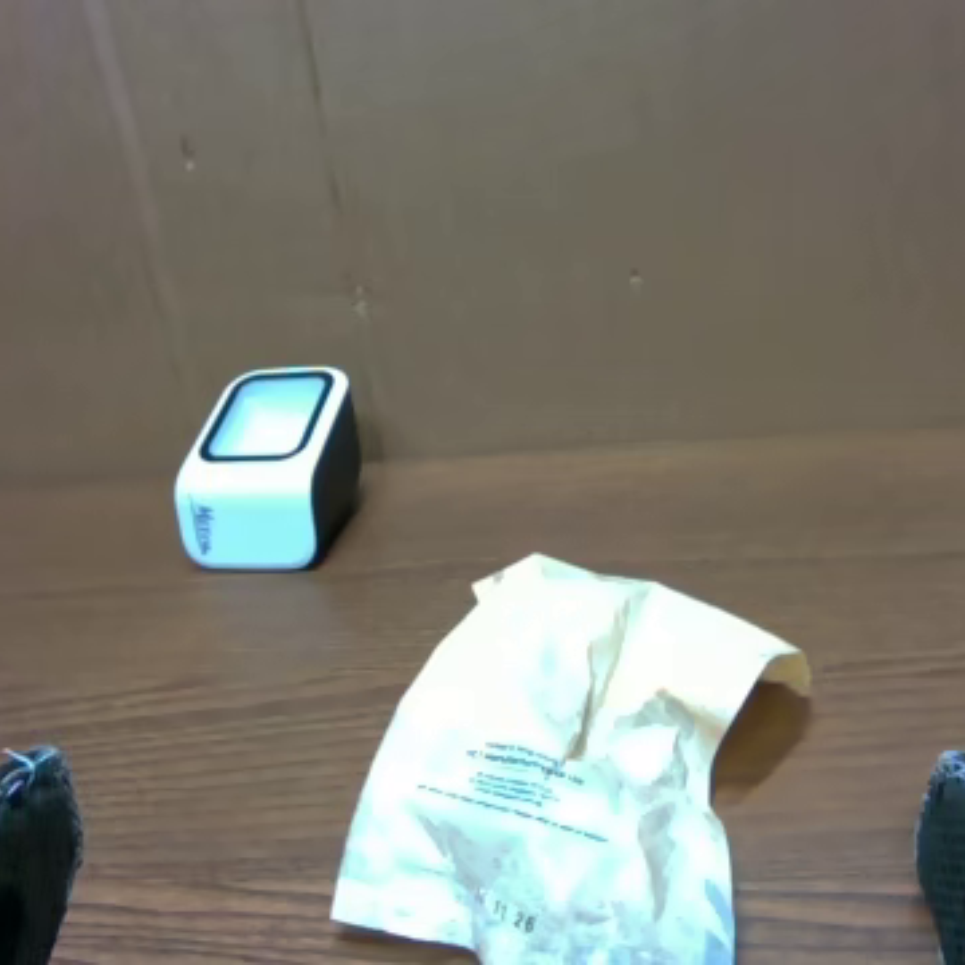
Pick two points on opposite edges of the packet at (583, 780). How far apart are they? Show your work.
True size ≈ 12.0 cm
Endpoints: (391, 719), (721, 824)
Size in pixels = √((721 − 391)² + (824 − 719)²) = 346 px
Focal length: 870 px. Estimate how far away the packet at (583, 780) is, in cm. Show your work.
Distance = focal length × true size / size in pixels = 870 × 12.0 / 346 = 30.2 cm
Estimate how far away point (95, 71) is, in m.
0.569
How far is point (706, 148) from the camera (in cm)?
54.0
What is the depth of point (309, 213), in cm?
59.0
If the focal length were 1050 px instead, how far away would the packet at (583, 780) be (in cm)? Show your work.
Distance = focal length × true size / size in pixels = 1050 × 12.0 / 346 = 36.4 cm
